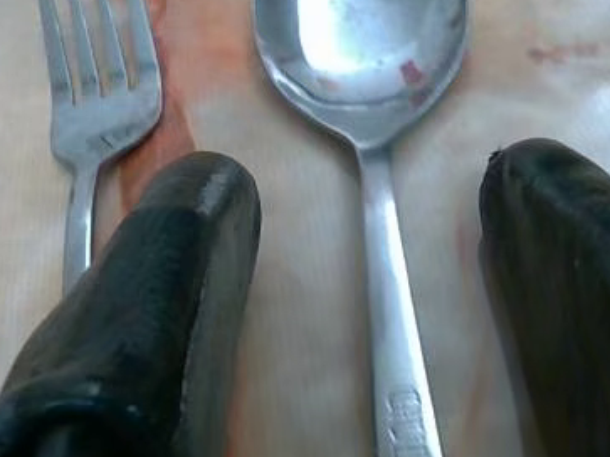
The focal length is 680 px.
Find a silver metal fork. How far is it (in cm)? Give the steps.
Pixel: (86, 106)
Edge pixels: (53, 116), (160, 107)
Size in pixels = sqrt((160 - 53)**2 + (116 - 107)**2) = 107 px
Actual size ~ 2.2 cm
Depth = focal length * actual size / size in pixels = 680 * 2.2 / 107 = 14.0 cm
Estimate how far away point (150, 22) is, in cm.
14.5
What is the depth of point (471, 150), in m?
0.114
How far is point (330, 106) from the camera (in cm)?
11.9
